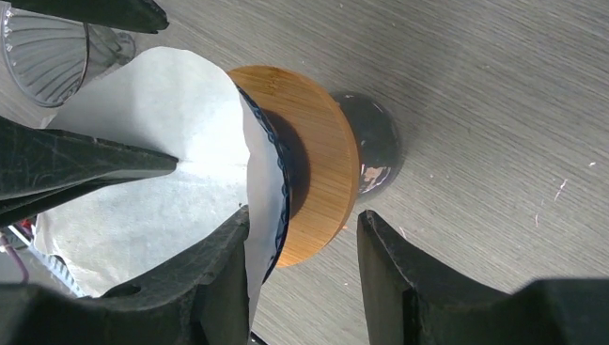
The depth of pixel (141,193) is 6.7 inches.
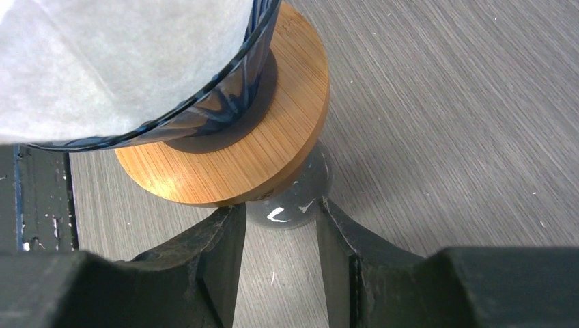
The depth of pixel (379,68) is 10.5 inches.
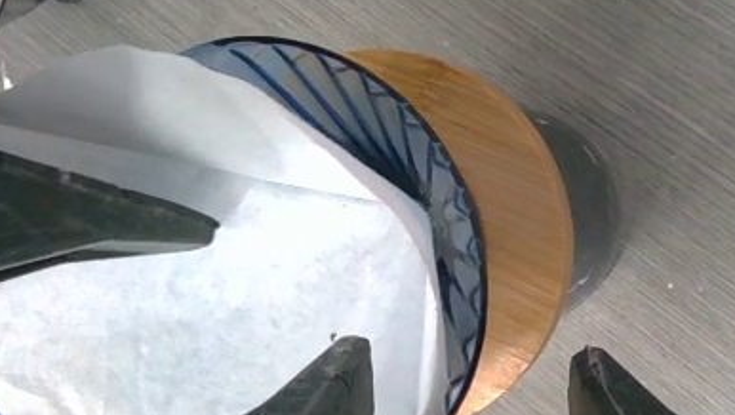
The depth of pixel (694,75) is 12.1 inches.
